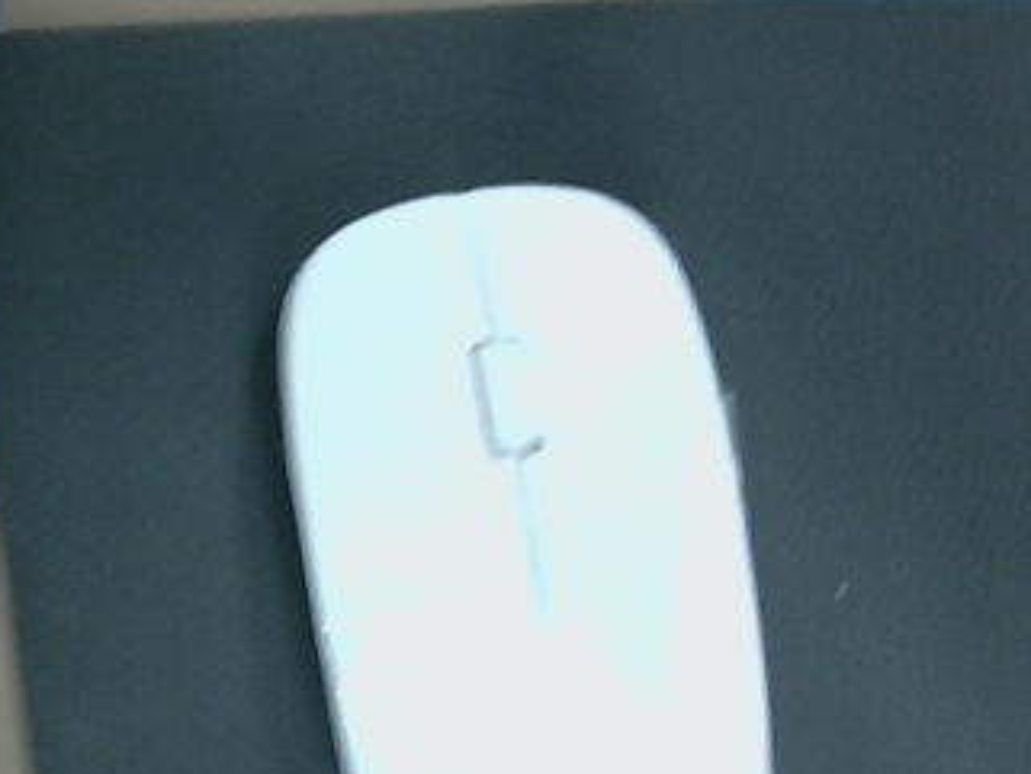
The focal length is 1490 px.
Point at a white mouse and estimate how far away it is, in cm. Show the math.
Position in the image: (512, 470)
Edges: (312, 611), (746, 538)
Apparent size = √((746 − 312)² + (611 − 538)²) = 440 px
Actual size ≈ 6.0 cm
Distance from the camera = focal length × actual size / apparent size = 1490 × 6.0 / 440 = 20.3 cm
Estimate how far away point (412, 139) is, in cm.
19.5
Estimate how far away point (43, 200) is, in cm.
19.3
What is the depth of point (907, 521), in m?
0.210
